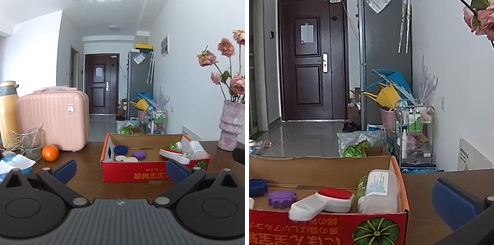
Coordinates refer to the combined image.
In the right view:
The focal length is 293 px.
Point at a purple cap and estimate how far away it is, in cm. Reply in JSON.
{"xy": [281, 198], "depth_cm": 49.6}
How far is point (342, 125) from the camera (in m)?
4.56
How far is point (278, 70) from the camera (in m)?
4.85
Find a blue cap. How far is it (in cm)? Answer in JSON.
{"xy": [255, 187], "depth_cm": 53.4}
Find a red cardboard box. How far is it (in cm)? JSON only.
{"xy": [298, 231], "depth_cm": 34.9}
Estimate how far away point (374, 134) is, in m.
2.80
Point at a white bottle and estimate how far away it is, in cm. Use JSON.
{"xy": [378, 190], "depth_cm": 36.1}
